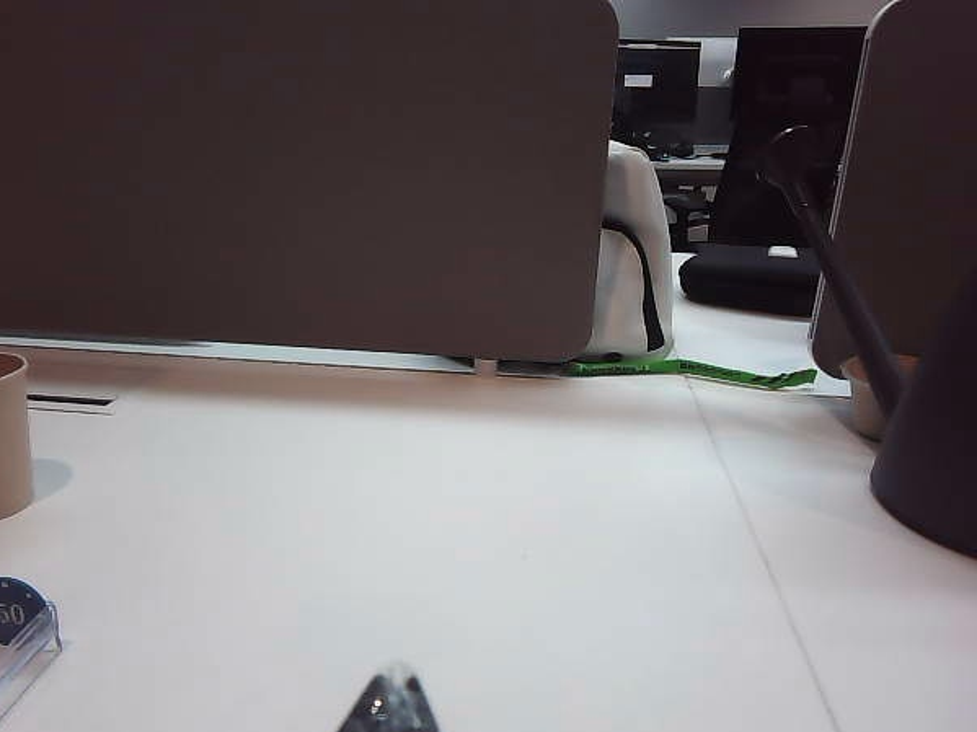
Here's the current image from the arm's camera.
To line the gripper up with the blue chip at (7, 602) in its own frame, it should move 21.0cm to the left and 18.8cm down.
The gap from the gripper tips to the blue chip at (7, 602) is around 33.5cm.
